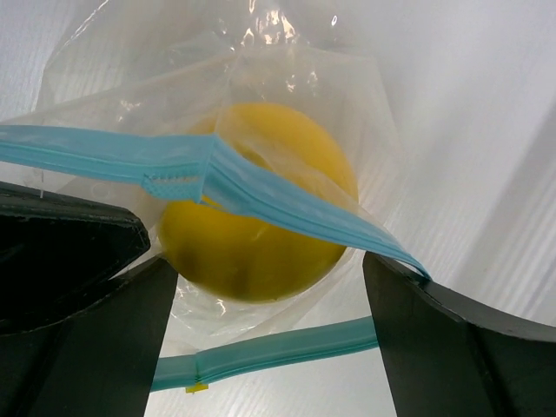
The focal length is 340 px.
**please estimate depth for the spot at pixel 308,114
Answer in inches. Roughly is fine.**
7 inches from the camera.

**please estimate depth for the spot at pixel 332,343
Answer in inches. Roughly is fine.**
5 inches from the camera.

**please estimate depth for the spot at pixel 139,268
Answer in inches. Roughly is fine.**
5 inches from the camera.

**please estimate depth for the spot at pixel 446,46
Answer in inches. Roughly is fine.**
7 inches from the camera.

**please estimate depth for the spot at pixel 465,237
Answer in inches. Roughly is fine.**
8 inches from the camera.

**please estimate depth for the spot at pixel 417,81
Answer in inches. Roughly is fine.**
7 inches from the camera.

